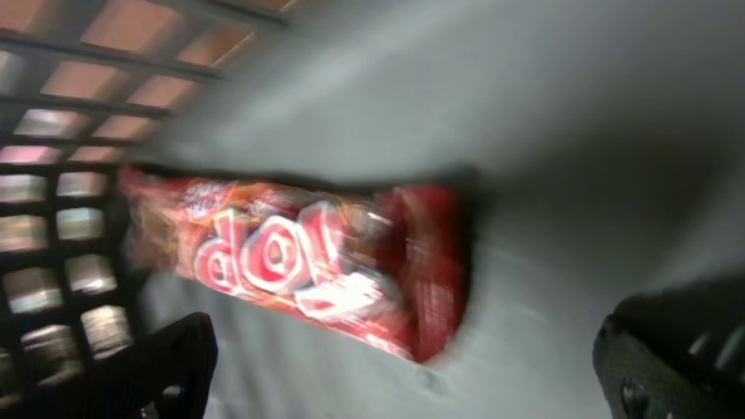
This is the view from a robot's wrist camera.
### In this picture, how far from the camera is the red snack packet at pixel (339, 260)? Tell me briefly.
The red snack packet at pixel (339, 260) sits about 115 mm away.

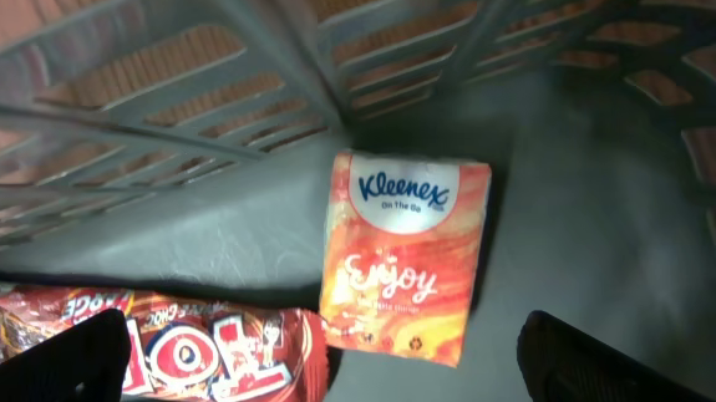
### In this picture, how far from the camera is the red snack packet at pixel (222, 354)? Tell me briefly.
The red snack packet at pixel (222, 354) sits about 163 mm away.

